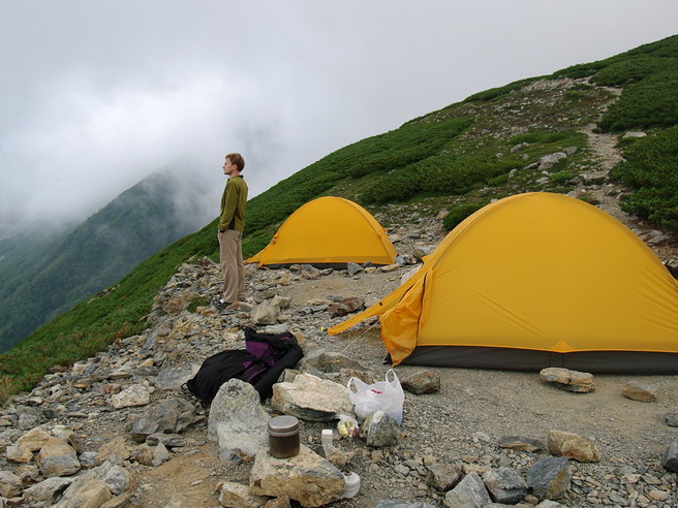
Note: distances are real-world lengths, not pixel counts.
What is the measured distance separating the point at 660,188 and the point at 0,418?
51.0 ft

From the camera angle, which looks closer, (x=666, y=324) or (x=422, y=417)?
(x=422, y=417)

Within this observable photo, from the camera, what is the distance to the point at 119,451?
4.71 metres

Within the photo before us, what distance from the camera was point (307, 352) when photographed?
262 inches

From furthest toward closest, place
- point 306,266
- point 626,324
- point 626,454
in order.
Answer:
point 306,266, point 626,324, point 626,454

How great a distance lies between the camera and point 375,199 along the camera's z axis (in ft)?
74.3

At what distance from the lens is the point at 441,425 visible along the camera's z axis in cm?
512

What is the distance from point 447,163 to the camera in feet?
79.2

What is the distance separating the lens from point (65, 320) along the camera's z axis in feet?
90.4

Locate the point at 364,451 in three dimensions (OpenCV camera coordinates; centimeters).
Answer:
(24, 190, 454)

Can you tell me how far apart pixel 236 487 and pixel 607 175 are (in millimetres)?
17466

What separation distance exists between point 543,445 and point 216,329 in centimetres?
595

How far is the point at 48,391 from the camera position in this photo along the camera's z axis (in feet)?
24.0

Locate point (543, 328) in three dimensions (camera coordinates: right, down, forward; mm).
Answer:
(2788, 1023, 6508)

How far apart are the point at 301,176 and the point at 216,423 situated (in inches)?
1410

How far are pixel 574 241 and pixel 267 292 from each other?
658 centimetres

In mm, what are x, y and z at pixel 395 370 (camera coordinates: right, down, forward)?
(792, 1644, 6701)

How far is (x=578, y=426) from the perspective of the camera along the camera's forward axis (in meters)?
5.11

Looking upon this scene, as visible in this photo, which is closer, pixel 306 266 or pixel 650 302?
pixel 650 302

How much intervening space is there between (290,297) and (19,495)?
7.09 m

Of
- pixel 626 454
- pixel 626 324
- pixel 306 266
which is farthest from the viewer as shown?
pixel 306 266

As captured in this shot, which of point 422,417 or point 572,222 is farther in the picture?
point 572,222

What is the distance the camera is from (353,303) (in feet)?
30.6
